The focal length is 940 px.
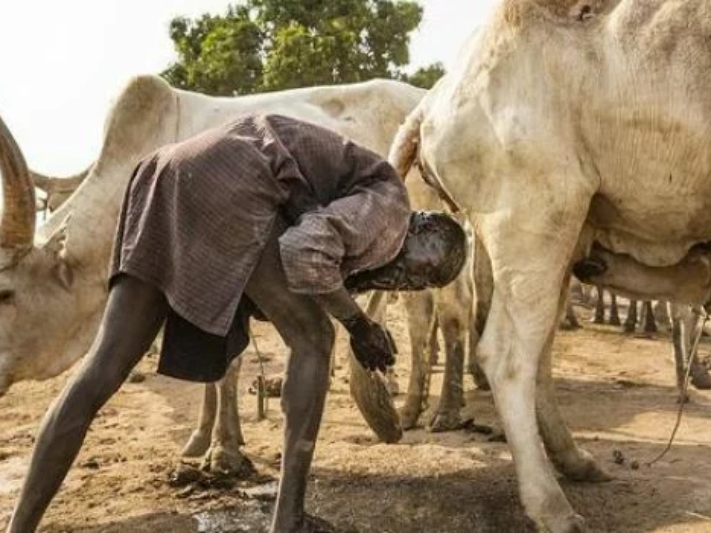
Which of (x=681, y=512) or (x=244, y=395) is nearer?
(x=681, y=512)

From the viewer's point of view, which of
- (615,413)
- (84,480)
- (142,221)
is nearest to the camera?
(142,221)

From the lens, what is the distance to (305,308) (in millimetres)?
3135

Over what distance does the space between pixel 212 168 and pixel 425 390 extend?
3820mm

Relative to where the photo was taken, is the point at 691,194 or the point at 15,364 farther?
the point at 15,364

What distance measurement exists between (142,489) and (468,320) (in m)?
3.06

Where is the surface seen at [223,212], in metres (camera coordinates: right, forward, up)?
(-0.42, 2.98, 0.17)

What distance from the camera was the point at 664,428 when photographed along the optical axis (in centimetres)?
623

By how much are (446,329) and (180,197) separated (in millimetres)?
3867

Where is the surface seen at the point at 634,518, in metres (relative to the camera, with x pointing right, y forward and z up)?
(1.19, 3.98, -1.07)

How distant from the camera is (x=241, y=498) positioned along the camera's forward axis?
4363 millimetres

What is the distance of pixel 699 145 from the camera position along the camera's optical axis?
3.89 meters

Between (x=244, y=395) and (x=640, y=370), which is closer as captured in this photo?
(x=244, y=395)

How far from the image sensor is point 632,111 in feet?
13.0

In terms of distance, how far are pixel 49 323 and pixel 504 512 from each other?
2.63 m

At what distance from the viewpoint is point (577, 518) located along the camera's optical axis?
12.2 feet

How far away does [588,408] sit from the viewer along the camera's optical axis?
705 centimetres

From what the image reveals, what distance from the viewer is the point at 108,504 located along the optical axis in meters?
4.43

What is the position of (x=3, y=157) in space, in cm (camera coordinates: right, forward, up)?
(-155, 417, 48)

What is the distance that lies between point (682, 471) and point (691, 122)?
1.94 m

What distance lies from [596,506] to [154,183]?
244 cm

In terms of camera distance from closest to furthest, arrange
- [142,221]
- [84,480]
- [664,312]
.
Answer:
[142,221] < [84,480] < [664,312]

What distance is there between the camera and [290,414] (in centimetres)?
310
